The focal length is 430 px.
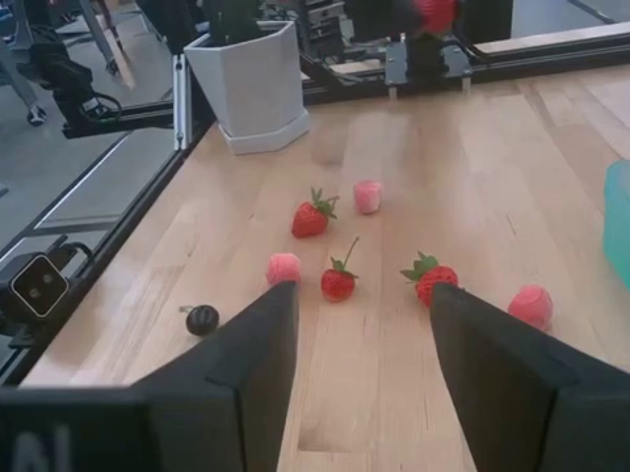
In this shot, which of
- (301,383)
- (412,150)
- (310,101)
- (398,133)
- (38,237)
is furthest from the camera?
(38,237)

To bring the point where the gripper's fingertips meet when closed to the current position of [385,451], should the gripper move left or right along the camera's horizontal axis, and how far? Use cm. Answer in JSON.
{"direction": "right", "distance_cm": 2.6}

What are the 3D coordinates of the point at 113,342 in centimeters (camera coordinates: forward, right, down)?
(35.6, -16.7, 8.8)

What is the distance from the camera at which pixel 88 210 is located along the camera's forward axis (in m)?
2.490

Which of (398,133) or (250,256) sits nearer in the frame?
(250,256)

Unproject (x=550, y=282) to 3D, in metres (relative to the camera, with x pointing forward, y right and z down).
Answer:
(0.311, 0.177, 0.035)

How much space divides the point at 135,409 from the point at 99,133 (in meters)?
0.871

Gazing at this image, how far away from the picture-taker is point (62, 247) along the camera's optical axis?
16.71 inches

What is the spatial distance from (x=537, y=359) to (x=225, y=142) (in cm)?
62.3

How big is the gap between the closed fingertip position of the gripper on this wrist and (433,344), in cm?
20.3

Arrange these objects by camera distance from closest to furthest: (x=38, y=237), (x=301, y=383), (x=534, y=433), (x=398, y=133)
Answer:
(x=534, y=433) → (x=301, y=383) → (x=398, y=133) → (x=38, y=237)

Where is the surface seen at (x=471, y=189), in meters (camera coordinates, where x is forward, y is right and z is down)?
(0.423, 0.159, -0.047)

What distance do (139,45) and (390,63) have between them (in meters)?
5.387

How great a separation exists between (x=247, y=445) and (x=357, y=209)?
0.373 m

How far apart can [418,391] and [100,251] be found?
36.7 cm

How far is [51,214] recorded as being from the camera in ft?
8.338

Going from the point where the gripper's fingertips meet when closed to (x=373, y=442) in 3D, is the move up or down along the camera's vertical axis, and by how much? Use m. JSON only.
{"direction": "down", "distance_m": 0.102}

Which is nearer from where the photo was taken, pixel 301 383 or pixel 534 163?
pixel 301 383

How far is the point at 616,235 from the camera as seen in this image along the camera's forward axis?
29.1 cm

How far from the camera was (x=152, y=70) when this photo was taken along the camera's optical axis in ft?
13.732

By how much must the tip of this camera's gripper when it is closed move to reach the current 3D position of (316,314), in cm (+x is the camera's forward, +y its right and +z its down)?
(22.8, -1.3, 4.3)

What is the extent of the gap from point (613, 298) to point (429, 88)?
44.3 cm

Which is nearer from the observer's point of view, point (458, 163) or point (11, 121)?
point (458, 163)

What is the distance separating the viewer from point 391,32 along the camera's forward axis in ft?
1.172

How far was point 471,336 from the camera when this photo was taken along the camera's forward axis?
8.1 cm

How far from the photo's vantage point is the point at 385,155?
512 millimetres

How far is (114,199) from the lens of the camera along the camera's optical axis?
8.290ft
